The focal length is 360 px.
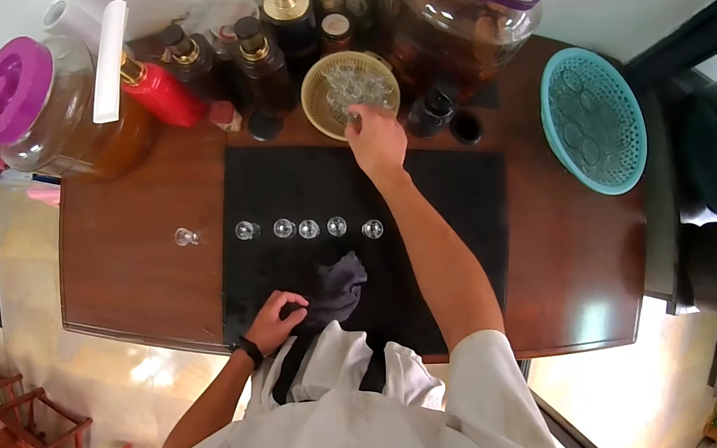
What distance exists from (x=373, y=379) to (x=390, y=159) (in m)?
0.282

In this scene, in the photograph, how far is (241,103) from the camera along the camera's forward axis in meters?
0.652

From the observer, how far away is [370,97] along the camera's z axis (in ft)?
1.998

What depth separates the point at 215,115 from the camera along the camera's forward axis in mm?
557

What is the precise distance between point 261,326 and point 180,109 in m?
0.403

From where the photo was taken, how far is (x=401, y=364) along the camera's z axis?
48.9cm

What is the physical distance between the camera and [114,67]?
0.368 meters

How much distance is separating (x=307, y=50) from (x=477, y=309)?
1.675 ft

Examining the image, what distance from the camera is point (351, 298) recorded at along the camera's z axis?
1.986 feet

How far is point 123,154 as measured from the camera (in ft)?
1.797

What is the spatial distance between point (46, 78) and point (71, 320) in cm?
55.4

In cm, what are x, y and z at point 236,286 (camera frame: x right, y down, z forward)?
(-22.1, 11.4, 62.4)

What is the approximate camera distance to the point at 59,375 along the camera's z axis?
1.241 meters

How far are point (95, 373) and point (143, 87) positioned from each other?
5.177ft

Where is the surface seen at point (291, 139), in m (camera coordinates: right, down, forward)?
(-0.119, -0.156, 0.644)

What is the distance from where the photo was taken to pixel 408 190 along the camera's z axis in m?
0.460

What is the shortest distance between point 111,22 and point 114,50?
52mm

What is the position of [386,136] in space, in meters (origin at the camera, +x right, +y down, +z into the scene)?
(0.041, -0.119, 0.483)
